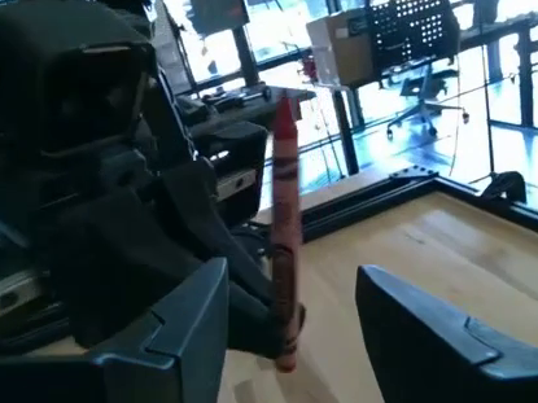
To face the red crayon head-on, the hand should translate 0.004 m to the left and 0.007 m up.
Along the gripper's pointing direction, the red crayon lies ahead of the fingertips by 0.010 m.
